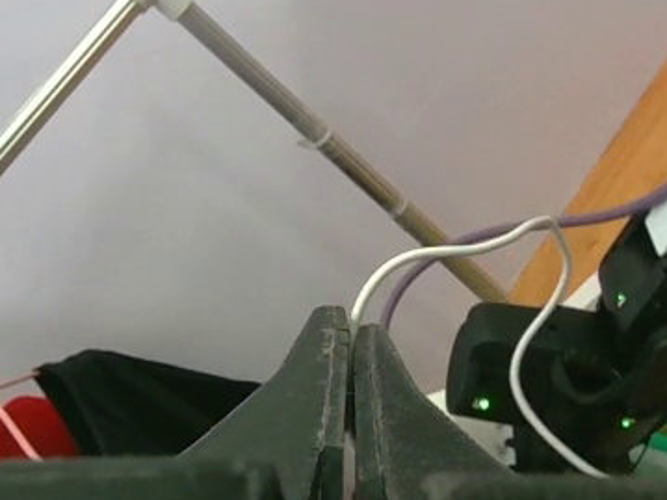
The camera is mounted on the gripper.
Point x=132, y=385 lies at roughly 0.718 m from the camera.
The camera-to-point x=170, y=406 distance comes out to 0.735 m.
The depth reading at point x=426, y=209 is 0.927 m.
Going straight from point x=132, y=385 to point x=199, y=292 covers 0.139 m.
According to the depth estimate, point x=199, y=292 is 0.827 m from the camera.
